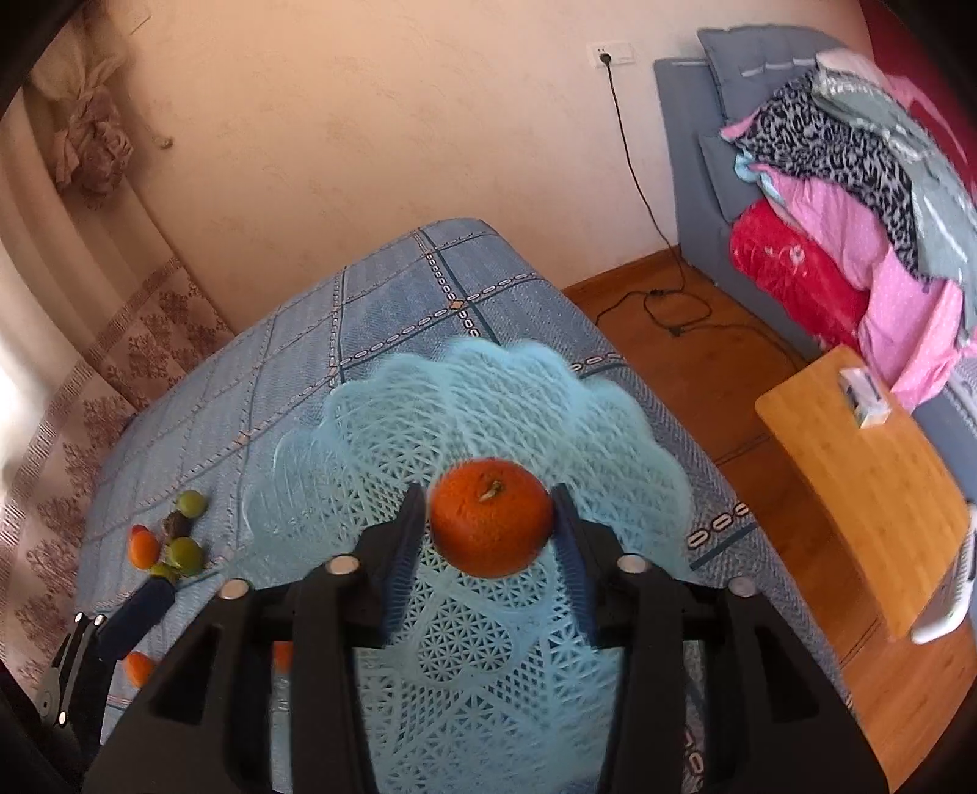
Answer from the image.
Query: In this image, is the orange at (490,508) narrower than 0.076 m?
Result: yes
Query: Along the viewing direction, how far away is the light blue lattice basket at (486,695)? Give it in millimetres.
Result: I'd say 123 mm.
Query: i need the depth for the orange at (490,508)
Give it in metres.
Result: The orange at (490,508) sits about 0.097 m away.
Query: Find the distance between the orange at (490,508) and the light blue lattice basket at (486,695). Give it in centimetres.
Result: It's about 10.0 cm.
